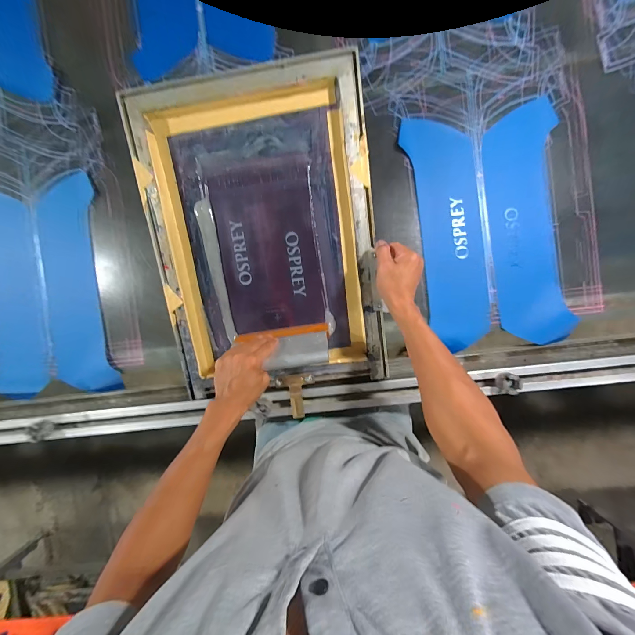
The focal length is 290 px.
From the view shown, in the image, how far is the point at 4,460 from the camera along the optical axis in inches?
50.58

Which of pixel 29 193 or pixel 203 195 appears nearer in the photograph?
pixel 203 195

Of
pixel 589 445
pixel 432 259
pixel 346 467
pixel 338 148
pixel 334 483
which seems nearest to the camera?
pixel 334 483

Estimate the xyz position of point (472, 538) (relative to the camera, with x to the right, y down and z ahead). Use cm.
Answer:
(12.1, 17.2, 22.2)

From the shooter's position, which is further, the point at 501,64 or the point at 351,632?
the point at 501,64

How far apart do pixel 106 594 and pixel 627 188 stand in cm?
104.9

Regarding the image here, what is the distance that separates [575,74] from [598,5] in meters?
0.12

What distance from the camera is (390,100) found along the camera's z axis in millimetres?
590

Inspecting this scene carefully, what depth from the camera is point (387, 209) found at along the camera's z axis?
1.965ft

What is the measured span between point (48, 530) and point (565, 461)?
2353mm

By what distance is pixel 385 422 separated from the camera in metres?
0.62

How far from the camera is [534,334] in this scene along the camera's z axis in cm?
58.5

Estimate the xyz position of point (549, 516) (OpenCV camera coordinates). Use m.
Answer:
(0.196, 0.168, 0.241)

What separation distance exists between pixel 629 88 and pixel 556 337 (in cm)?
50.3

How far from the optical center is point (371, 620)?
17.4 centimetres

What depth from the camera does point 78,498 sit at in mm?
1341

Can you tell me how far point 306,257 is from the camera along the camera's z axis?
22.61 inches

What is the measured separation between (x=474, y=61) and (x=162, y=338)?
896 mm

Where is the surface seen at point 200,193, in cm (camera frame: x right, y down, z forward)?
(-22.7, -24.2, 55.6)

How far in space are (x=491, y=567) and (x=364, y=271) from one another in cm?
44.1

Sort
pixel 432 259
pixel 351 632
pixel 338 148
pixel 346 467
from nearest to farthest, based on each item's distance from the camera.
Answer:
pixel 351 632 → pixel 346 467 → pixel 338 148 → pixel 432 259

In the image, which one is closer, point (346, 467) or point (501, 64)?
point (346, 467)

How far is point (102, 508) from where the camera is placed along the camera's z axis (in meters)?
1.30
